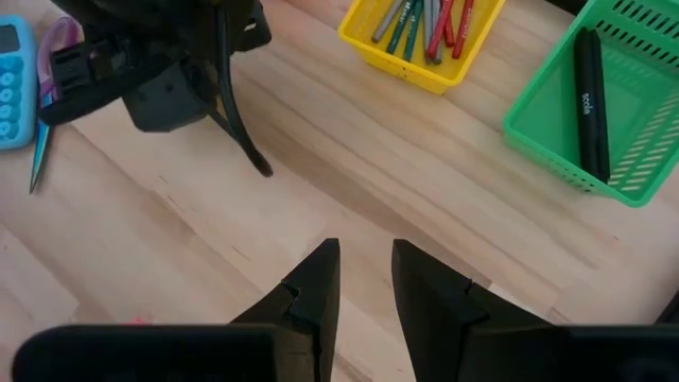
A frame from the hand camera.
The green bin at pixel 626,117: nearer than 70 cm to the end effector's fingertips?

yes

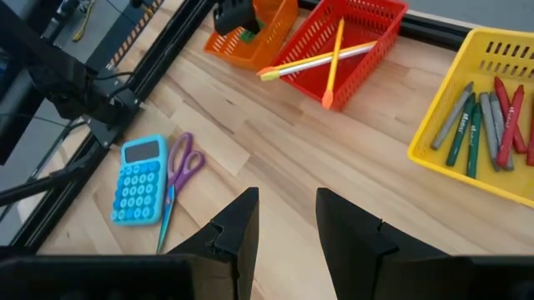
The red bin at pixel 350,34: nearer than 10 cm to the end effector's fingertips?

no

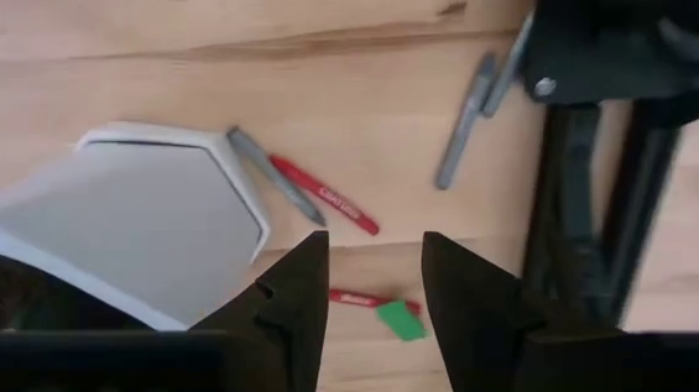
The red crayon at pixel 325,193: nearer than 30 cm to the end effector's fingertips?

yes

